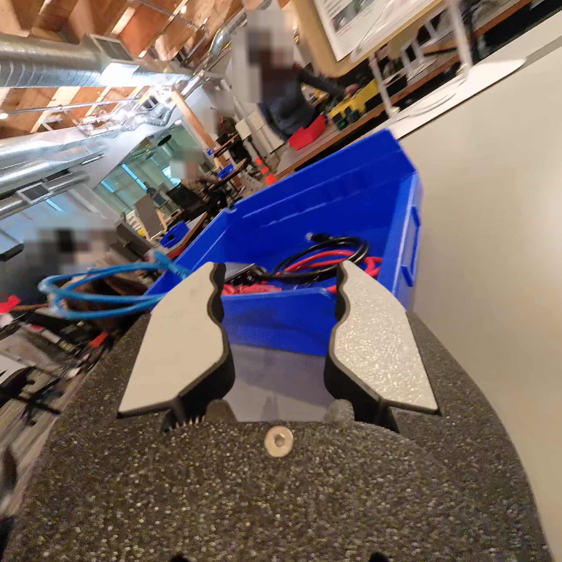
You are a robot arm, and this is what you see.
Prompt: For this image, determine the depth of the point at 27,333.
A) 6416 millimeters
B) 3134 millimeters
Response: B

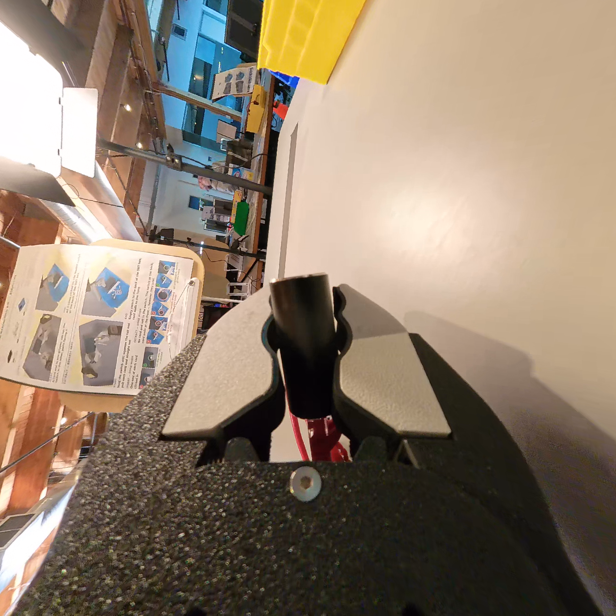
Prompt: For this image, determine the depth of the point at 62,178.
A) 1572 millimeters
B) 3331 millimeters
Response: B

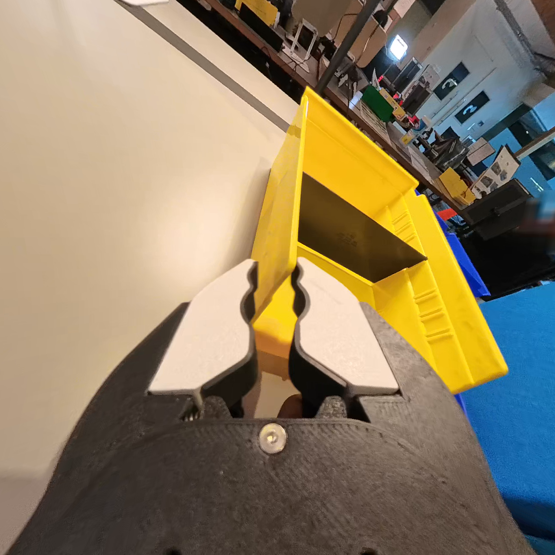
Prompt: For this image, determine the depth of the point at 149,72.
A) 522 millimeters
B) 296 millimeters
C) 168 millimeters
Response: B

